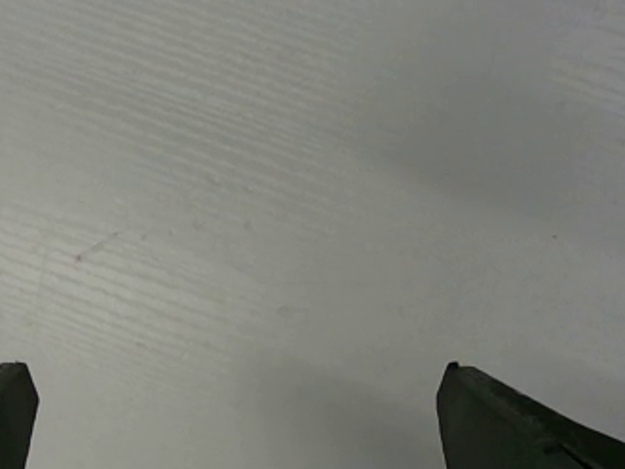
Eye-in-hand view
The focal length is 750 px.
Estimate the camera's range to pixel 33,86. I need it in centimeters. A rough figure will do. About 24 centimetres.
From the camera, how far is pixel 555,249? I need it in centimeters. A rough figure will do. About 22 centimetres.
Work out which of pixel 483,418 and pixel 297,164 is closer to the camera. Pixel 483,418.
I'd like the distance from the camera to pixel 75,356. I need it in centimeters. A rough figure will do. About 26 centimetres.
